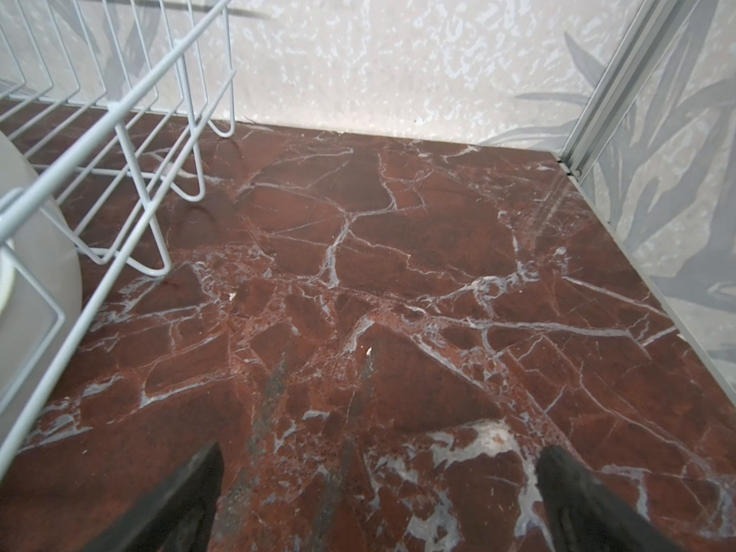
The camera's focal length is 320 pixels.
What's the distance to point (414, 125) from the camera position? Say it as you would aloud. Four hundred thirty-one millimetres.
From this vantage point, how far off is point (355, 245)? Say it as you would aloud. Two hundred sixty-nine millimetres.
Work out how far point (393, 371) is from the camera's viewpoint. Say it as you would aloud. Two hundred one millimetres.
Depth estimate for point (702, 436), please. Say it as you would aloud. One hundred ninety-three millimetres.
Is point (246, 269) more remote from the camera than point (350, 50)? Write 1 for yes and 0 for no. 0
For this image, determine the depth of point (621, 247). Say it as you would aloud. Three hundred four millimetres.
